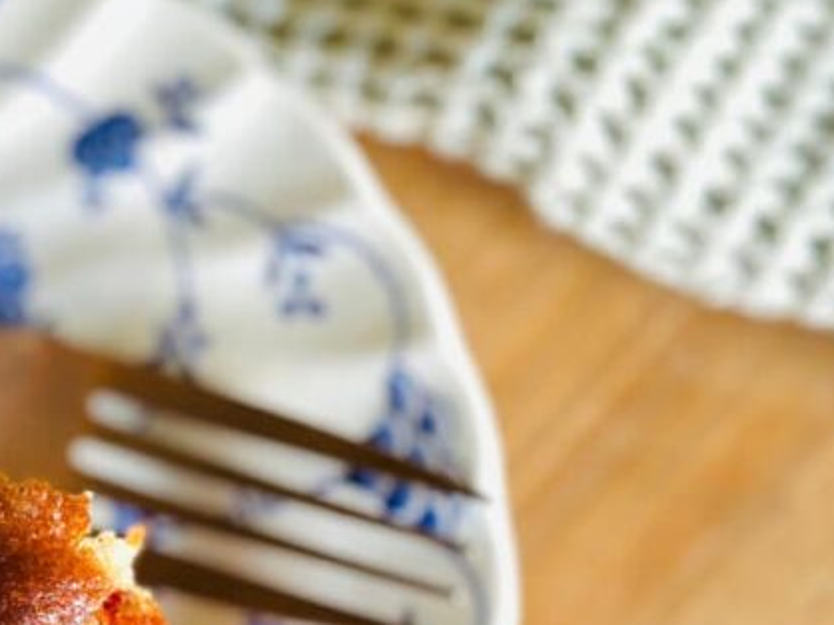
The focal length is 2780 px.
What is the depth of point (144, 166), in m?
0.33
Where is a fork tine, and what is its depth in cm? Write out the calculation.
Position in the image: (270, 426)
Edge pixels: (108, 372), (479, 496)
Size in pixels = sqrt((479 - 108)**2 + (496 - 372)**2) = 391 px
True size ~ 4.5 cm
Depth = focal length * true size / size in pixels = 2780 * 4.5 / 391 = 32.0 cm
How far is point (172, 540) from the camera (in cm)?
32.5
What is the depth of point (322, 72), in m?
0.33
